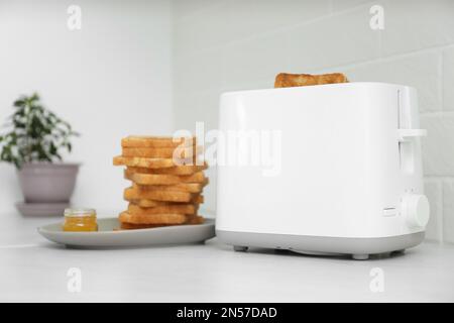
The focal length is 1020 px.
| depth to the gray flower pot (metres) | 2.07 |
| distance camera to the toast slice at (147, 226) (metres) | 1.49 |
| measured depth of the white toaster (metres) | 1.31 |
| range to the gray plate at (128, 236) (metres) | 1.42 |
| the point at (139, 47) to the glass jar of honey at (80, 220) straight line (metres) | 0.95 |
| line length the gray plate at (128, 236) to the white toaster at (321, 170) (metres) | 0.30 |
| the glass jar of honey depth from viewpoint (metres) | 1.47 |
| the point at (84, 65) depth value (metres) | 2.27 |
